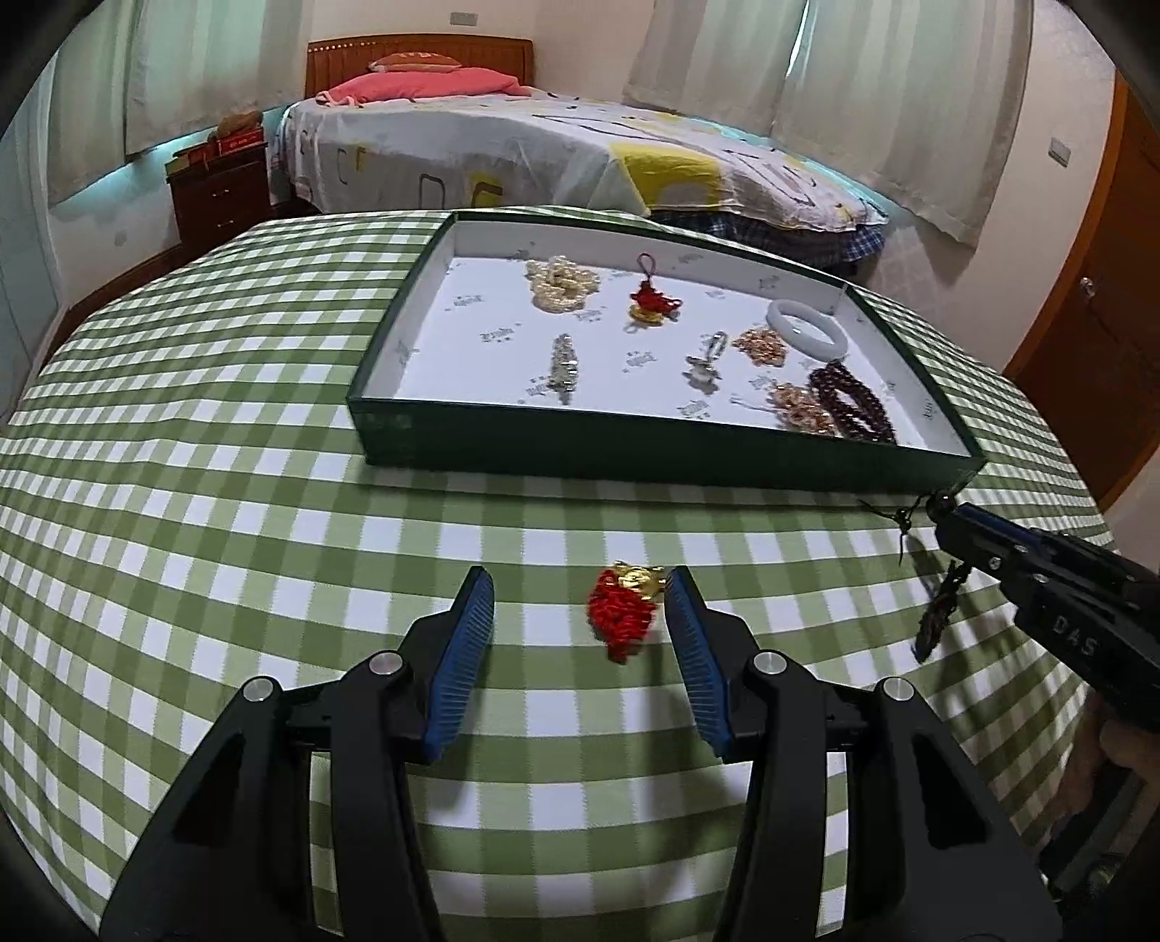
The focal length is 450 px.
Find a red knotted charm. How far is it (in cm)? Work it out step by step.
Location: (622, 606)
Endpoints: (588, 598), (651, 620)
Span in pixels = √((651 − 588)² + (620 − 598)²) = 67 px
Real span ≈ 2.0 cm
Distance = focal length × real span ÷ span in pixels = 450 × 2.0 ÷ 67 = 13.4 cm
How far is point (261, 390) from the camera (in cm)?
17.8
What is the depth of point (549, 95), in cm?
176.8
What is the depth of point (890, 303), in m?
0.502
